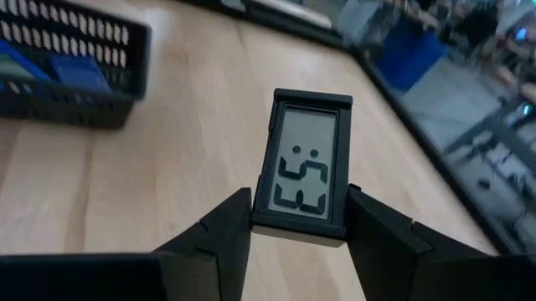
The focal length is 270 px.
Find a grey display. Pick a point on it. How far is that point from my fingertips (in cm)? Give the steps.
Where the fingertips would meet: pixel (295, 198), depth ≈ 10.9 cm
Grey display: pixel (300, 191), depth ≈ 9.3 cm
Ahead = object depth - fingertip depth = 9.3 - 10.9 = -1.6 cm
Right of the fingertips ≈ 0.0 cm
Down from the fingertips ≈ -0.5 cm
Distance = √(ahead² + right² + down²) = √((-1.6)² + 0.0² + (-0.5)²) = 1.7 cm
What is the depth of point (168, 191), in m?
0.215
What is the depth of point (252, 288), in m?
0.200
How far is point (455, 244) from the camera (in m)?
0.061
